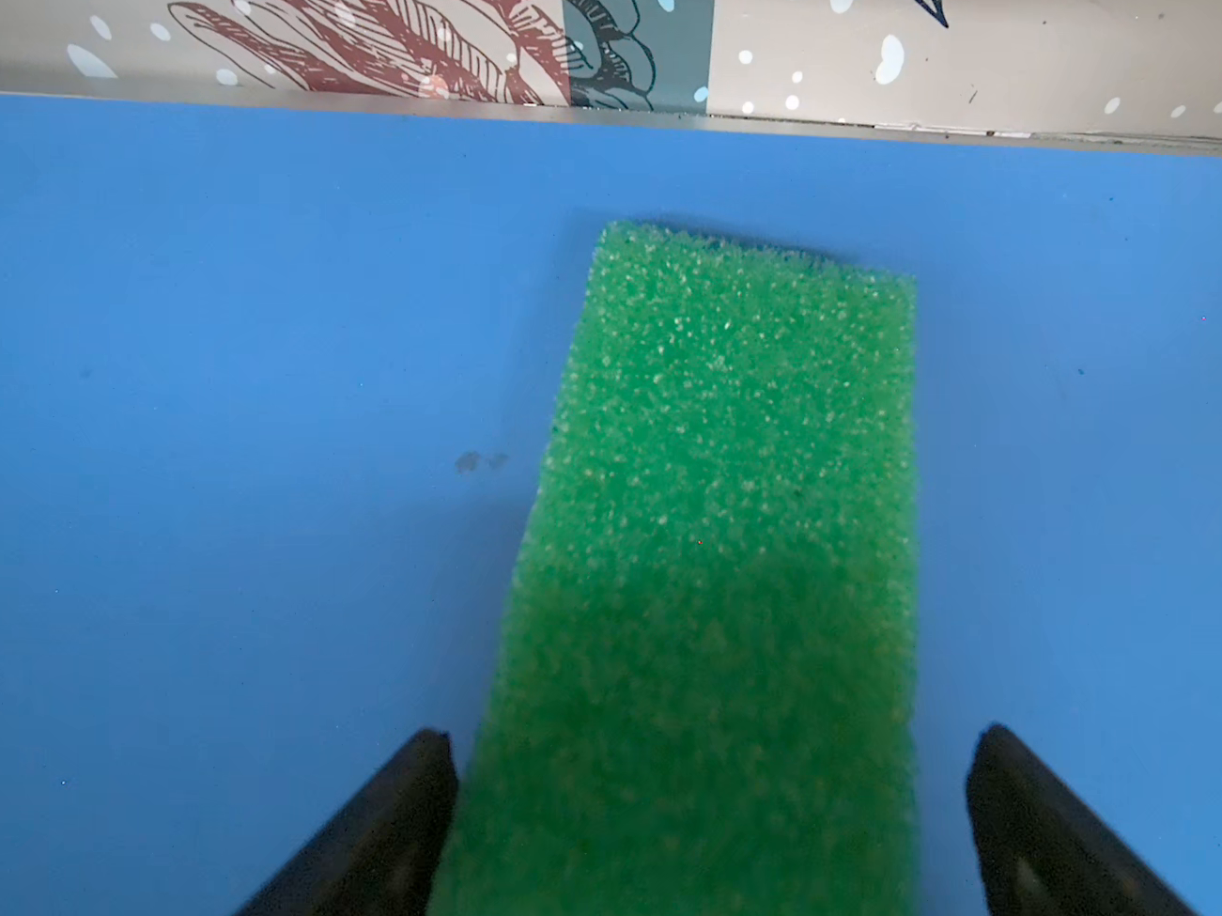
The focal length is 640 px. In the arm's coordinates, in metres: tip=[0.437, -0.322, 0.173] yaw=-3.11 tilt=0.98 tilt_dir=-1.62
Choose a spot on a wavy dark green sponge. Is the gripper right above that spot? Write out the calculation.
Wavy dark green sponge: at (688, 815)
Spot straight below the gripper: (701, 760)
Gap right in the picture ≈ -0.002 m
Gap up in the picture ≈ -0.007 m
Picture right, in the arm's axes = (cos(yaw), sin(yaw)) = (cos(-3.11), sin(-3.11)) = (-1.000, -0.032)
Picture up, in the arm's axes = (-sin(yaw), cos(yaw)) = (0.032, -1.000)
Move = gap right × picture right + gap up × picture up = -0.002 × (-1.000, -0.032) + (-0.007) × (0.032, -1.000) = (0.002, 0.007) m
Target = tip + move = (0.437, -0.322) + (0.002, 0.007) = (0.439, -0.315) m
Length of the move = √(0.002² + 0.007²) = 0.007 m
Lined up (within 0.02 m)? 0.007 < 0.02, so yes
